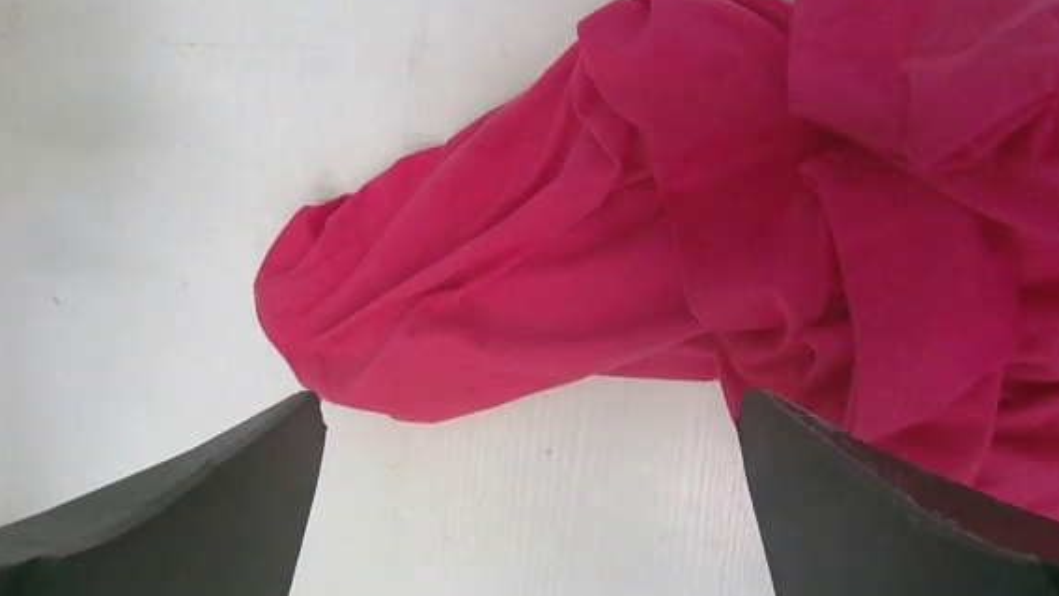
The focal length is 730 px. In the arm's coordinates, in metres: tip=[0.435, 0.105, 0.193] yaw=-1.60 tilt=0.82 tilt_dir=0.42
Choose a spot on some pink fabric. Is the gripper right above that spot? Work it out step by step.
Pink fabric: pixel (843, 198)
Spot straight below the gripper: (689, 314)
Gap right in the picture ≈ 0.052 m
Gap up in the picture ≈ 0.043 m
Picture right, in the arm's axes = (cos(yaw), sin(yaw)) = (cos(-1.60), sin(-1.60)) = (-0.029, -1.000)
Picture up, in the arm's axes = (-sin(yaw), cos(yaw)) = (1.000, -0.029)
Move = gap right · picture right + gap up · picture up = 0.052 · (-0.029, -1.000) + 0.043 · (1.000, -0.029) = (0.041, -0.053) m
Goal = tip + move = (0.435, 0.105) + (0.041, -0.053) = (0.476, 0.052) m
Distance to move = √(0.041² + (-0.053)²) = 0.067 m
Lined up (within 0.02 m)? 0.067 ≥ 0.02, so no
